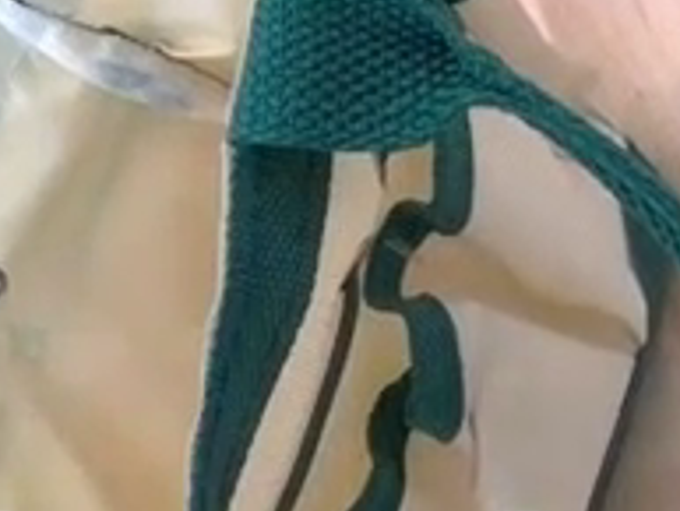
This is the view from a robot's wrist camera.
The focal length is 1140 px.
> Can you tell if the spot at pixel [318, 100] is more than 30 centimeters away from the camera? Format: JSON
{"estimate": false}
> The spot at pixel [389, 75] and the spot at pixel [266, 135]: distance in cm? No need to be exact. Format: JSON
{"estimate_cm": 2}
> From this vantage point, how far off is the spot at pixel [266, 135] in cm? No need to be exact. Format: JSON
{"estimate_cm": 15}
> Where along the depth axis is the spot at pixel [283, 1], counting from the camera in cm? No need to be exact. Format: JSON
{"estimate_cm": 15}
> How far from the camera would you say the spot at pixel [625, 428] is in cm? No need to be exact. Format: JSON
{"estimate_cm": 27}
